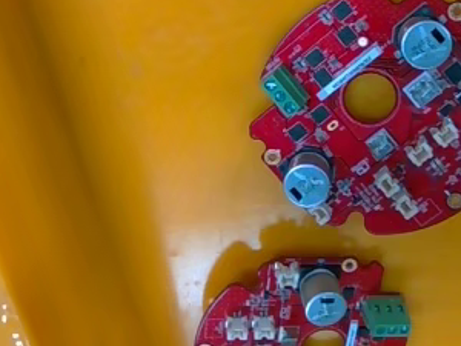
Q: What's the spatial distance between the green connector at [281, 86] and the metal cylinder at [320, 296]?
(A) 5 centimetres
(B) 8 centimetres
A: B
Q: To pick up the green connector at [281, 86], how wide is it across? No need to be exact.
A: 1 centimetre
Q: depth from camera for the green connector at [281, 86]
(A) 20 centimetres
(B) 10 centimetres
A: A
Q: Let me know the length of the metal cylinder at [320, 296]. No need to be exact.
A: 2 centimetres
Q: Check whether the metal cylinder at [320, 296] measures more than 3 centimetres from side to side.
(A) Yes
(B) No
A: B
